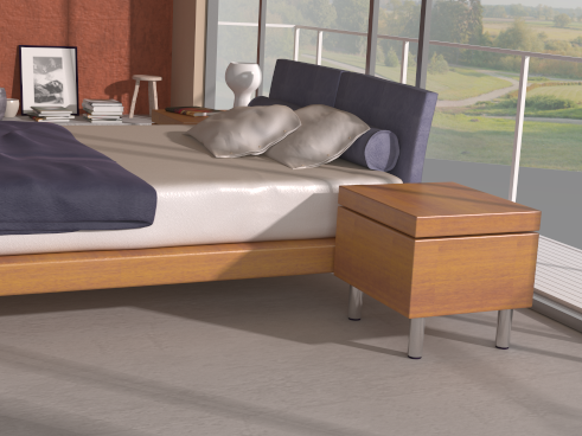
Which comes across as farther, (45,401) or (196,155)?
(196,155)

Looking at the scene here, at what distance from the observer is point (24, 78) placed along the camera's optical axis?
27.4ft

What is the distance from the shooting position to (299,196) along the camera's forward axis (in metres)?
4.39

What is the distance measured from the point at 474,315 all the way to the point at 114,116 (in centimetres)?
442

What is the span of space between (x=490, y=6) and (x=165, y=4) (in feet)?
54.4

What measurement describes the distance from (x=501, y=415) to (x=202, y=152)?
2141 millimetres

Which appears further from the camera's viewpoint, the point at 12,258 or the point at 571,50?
the point at 571,50

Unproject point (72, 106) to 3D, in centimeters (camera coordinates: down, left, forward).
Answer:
(-91, 176, 852)

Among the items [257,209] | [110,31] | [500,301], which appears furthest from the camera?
[110,31]

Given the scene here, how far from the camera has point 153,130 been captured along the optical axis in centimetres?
567

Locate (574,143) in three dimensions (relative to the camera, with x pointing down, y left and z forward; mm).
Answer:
(-1711, -6542, 24132)

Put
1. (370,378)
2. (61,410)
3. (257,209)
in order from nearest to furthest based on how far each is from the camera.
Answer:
1. (61,410)
2. (370,378)
3. (257,209)

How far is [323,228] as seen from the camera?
4.47 metres

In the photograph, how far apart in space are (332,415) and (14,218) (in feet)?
4.59

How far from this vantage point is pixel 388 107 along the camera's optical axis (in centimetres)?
492

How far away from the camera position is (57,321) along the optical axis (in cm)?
421

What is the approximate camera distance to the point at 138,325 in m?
4.22

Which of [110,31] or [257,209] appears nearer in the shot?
[257,209]

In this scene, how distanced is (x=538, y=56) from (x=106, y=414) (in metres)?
3.48

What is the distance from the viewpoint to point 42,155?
4483 millimetres

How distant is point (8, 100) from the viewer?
325 inches

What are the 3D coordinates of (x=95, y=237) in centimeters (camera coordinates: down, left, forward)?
(8, 75, 407)

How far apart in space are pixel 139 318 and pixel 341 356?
89 cm
